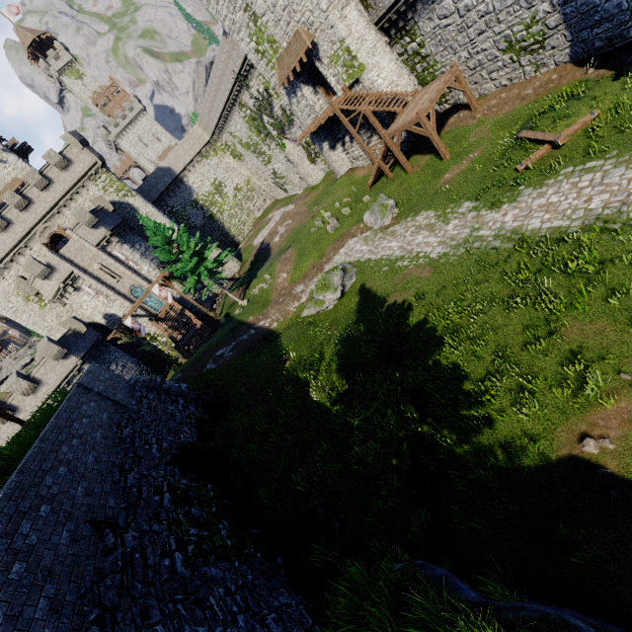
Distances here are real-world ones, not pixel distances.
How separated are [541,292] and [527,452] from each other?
15.8 ft

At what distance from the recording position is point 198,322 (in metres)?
29.9

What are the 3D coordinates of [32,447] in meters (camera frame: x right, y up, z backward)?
(-7.41, -3.44, -8.24)

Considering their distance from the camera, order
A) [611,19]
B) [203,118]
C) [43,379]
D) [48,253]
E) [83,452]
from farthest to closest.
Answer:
[203,118] → [48,253] → [43,379] → [611,19] → [83,452]

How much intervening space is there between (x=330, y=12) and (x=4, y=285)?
4062cm

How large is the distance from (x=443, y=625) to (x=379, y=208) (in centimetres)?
1937

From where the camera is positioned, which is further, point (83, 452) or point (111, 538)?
point (83, 452)

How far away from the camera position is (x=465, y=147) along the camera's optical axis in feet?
59.6

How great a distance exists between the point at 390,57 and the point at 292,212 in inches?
842

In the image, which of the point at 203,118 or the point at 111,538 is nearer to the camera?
the point at 111,538

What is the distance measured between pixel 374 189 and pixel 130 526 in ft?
81.5

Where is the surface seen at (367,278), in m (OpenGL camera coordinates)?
(2.88, 2.06, -17.56)

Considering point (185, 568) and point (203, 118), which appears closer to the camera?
point (185, 568)

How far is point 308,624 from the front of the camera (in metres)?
7.00

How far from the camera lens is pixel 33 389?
29812 millimetres

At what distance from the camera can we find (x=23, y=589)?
504cm

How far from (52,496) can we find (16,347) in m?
76.3

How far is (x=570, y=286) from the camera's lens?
8.99m

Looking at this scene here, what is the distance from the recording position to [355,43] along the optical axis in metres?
20.7

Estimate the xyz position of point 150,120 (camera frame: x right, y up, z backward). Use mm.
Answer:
(-39029, 46019, -74562)

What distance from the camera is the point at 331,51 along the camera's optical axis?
2180cm

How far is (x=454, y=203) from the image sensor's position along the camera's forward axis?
15.7 meters

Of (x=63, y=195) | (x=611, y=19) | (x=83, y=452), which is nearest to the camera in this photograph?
(x=83, y=452)
